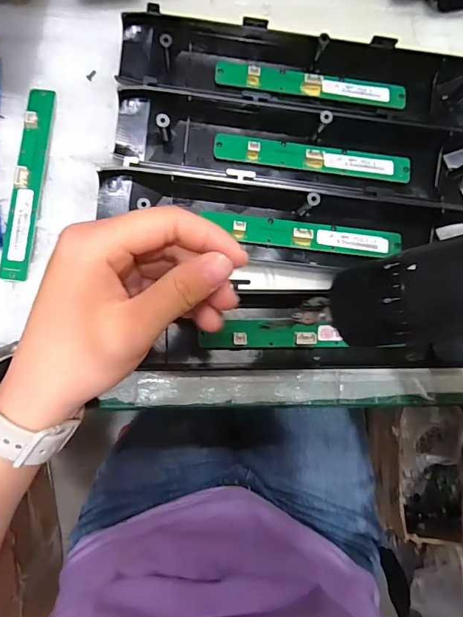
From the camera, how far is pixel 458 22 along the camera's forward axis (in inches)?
13.80

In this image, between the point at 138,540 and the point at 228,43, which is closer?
the point at 228,43

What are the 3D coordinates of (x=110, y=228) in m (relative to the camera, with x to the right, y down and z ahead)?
(-0.052, -0.034, 0.179)

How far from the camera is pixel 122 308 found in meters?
0.181

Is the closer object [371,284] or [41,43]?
[371,284]

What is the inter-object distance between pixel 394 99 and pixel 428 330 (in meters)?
0.239

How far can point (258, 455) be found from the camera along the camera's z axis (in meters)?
0.451

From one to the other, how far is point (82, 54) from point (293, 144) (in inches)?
6.56

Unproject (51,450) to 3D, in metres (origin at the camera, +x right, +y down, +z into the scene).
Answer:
(-0.089, 0.071, 0.199)

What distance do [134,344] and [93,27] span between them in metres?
0.266

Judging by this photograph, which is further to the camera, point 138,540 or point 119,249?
point 138,540

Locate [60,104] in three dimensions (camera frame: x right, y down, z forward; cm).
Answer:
(-12.2, -14.3, 29.9)

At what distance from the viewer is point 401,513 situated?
813 mm

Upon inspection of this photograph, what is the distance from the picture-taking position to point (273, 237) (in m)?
0.288

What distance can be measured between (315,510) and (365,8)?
44.8 centimetres

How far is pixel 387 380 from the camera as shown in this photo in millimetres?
292

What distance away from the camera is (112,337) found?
0.177 metres

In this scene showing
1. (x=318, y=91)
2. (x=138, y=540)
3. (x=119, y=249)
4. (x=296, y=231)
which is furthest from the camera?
(x=138, y=540)

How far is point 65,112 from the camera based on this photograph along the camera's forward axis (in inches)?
11.77

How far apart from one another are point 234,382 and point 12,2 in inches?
12.61

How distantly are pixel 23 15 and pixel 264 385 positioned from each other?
12.62 inches

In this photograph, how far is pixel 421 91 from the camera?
0.319m

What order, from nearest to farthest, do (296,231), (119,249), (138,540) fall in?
1. (119,249)
2. (296,231)
3. (138,540)
